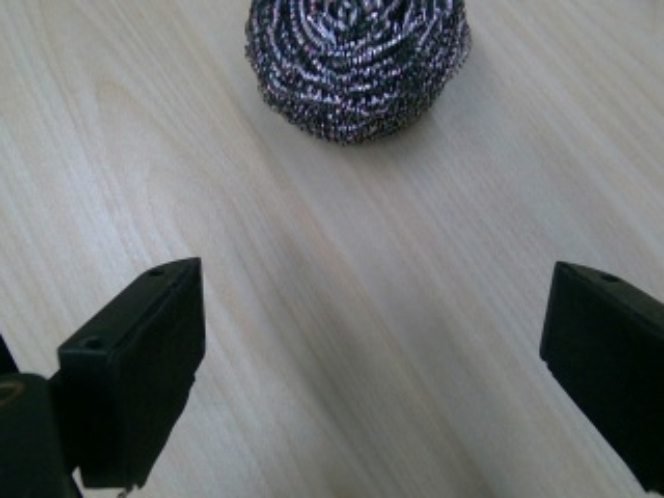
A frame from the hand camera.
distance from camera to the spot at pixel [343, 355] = 139 mm.
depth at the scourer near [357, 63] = 113 mm.
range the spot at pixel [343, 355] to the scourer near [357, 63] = 84 mm.
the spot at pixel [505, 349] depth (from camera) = 137 mm.
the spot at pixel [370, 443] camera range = 135 mm.
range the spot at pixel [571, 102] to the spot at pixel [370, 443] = 125 mm.
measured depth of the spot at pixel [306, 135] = 148 mm.
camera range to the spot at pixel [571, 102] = 145 mm.
